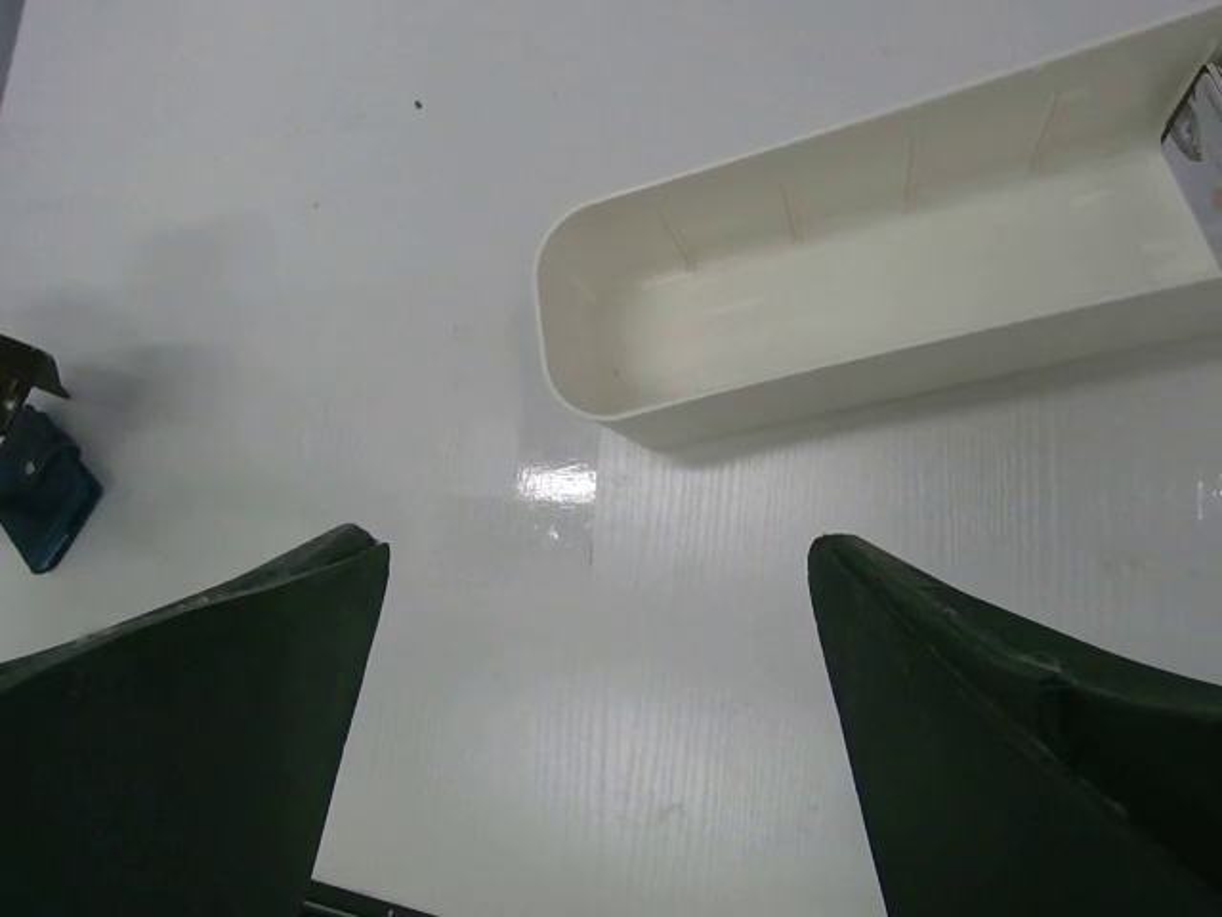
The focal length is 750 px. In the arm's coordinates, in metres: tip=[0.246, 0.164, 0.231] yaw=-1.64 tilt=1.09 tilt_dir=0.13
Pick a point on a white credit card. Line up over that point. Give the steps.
White credit card: at (1186, 138)
Where the gripper would land: (769, 581)
Offset right in the image ≈ 0.187 m
Offset up in the image ≈ 0.187 m
Image right, in the arm's axes = (cos(yaw), sin(yaw)) = (cos(-1.64), sin(-1.64)) = (-0.069, -0.998)
Image up, in the arm's axes = (-sin(yaw), cos(yaw)) = (0.998, -0.069)
Move = offset right * image right + offset up * image up = 0.187 * (-0.069, -0.998) + 0.187 * (0.998, -0.069) = (0.174, -0.200) m
New position = tip + move = (0.246, 0.164) + (0.174, -0.200) = (0.420, -0.036) m
Distance to move = sqrt(0.174^2 + (-0.200)^2) = 0.265 m
Already lined up (within 0.02 m)? 0.265 >= 0.02, so no
